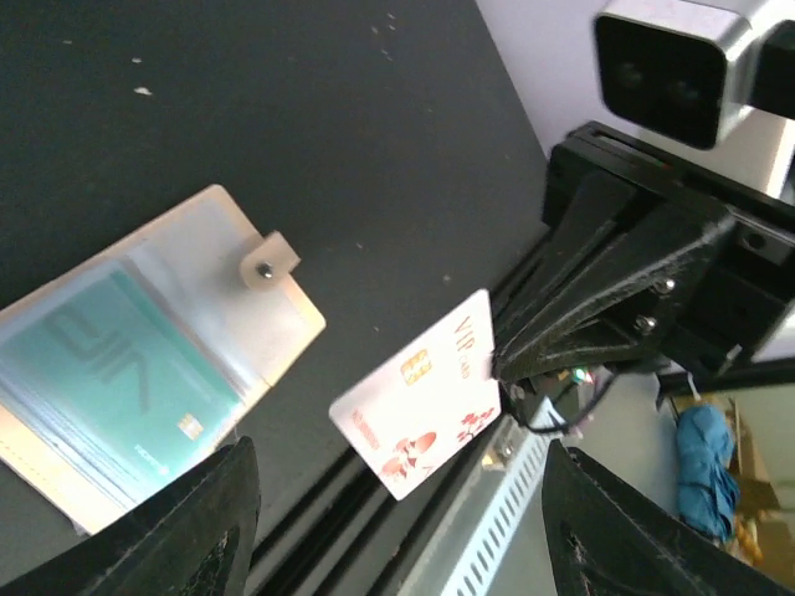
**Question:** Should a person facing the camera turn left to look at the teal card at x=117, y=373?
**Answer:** No.

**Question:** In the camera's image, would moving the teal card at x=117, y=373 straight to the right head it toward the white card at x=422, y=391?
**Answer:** Yes.

